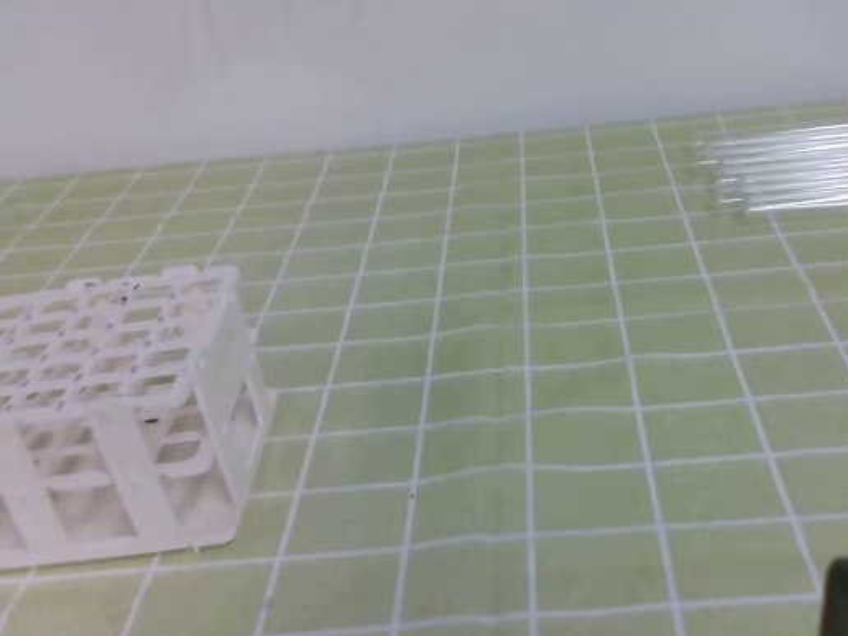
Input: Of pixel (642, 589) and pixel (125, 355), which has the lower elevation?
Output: pixel (642, 589)
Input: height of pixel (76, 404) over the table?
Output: 7 cm
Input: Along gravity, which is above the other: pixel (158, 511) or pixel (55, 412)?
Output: pixel (55, 412)
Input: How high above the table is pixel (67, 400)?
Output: 7 cm
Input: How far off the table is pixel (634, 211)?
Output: 0 cm
